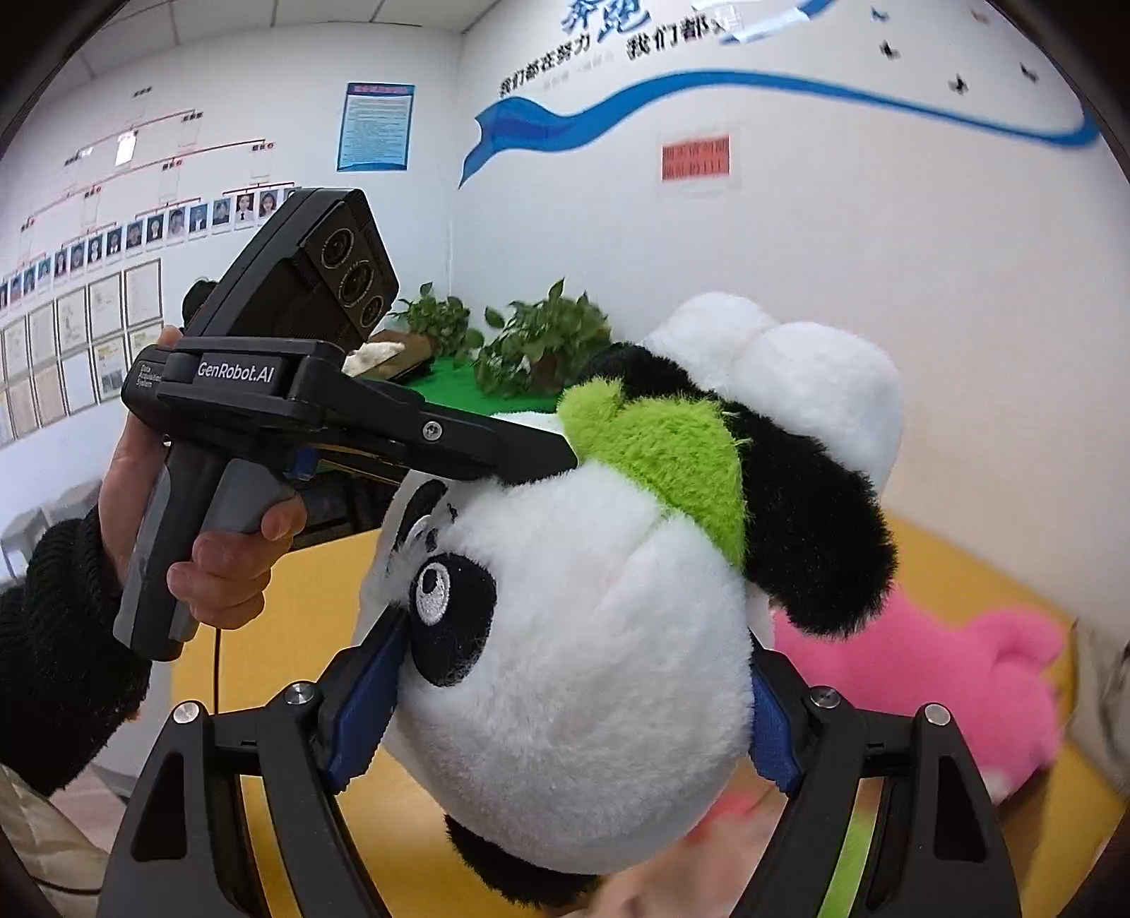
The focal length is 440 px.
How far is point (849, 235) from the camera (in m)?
0.63
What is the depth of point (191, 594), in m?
0.12
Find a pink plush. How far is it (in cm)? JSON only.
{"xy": [908, 661], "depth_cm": 25.3}
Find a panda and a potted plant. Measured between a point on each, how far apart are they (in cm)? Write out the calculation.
Panda: at (574, 715), depth: about 8.7 cm
Potted plant: at (543, 345), depth: about 116.1 cm
Gap in the image plane: about 44.5 cm
Depth gap = 116.1 - 8.7 = 107.4 cm
Straight-line distance = sqrt(gap in the image plane^2 + depth gap^2) = sqrt(44.5^2 + 107.4^2) = 116.3 cm
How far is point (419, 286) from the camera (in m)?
2.03
